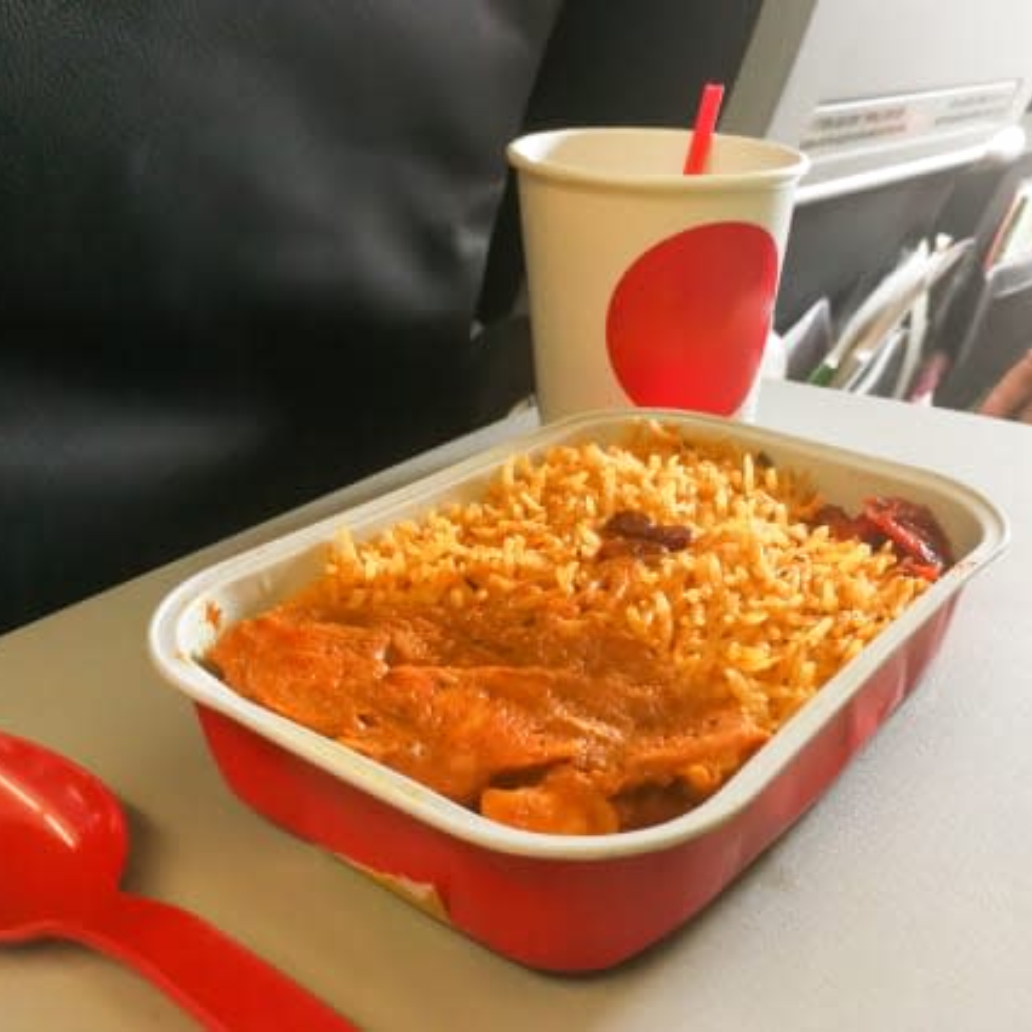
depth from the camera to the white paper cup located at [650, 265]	406 mm
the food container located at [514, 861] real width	134 mm
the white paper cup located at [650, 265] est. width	78 mm
